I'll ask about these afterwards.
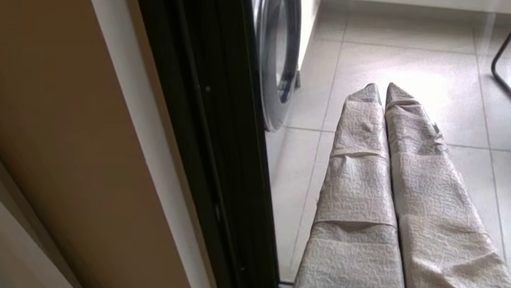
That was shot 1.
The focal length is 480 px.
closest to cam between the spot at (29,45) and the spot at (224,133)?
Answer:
spot at (29,45)
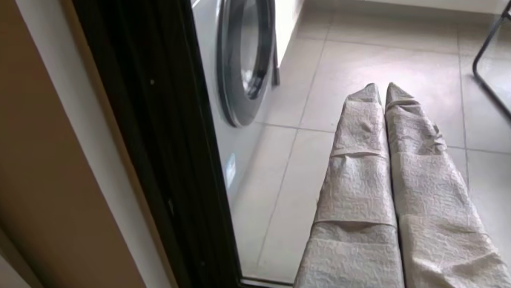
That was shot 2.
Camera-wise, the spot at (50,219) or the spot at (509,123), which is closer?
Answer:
spot at (50,219)
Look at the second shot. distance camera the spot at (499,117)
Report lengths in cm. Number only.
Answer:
166.8
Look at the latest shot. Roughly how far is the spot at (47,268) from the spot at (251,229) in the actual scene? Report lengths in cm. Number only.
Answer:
58.3
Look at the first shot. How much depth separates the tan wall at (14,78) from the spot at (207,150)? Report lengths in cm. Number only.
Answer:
18.2
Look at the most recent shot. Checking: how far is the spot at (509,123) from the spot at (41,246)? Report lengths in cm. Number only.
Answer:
150.3
